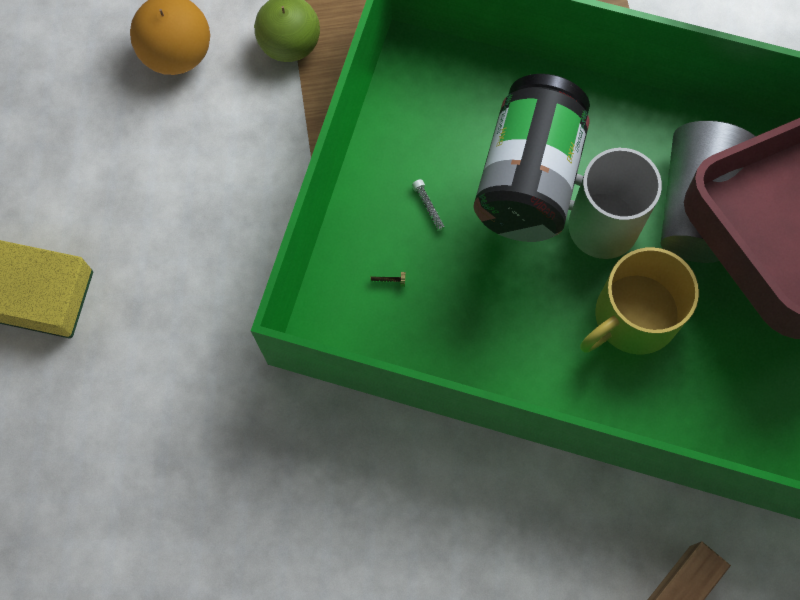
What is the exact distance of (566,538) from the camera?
3.405 ft

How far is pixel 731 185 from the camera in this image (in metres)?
1.049

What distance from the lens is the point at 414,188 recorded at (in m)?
1.128

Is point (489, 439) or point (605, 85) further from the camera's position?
point (605, 85)

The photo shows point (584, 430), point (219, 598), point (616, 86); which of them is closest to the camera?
point (584, 430)

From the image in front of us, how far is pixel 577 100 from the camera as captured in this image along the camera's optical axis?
100.7cm

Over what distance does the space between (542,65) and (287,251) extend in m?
0.365

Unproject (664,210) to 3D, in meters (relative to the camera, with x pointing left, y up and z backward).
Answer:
(-0.255, 0.086, -1.086)

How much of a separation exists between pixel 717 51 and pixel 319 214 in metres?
0.412

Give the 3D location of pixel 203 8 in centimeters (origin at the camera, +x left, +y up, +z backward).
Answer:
(21.1, 31.2, -120.9)

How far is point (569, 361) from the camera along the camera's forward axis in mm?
1082

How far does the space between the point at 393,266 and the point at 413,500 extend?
0.229 m

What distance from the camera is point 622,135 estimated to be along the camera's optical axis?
1.152 m

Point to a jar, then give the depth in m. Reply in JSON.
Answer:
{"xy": [533, 158], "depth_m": 0.966}

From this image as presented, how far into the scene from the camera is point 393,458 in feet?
3.484

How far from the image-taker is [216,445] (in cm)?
106.8

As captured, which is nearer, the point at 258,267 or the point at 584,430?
the point at 584,430

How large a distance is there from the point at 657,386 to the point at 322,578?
362 millimetres
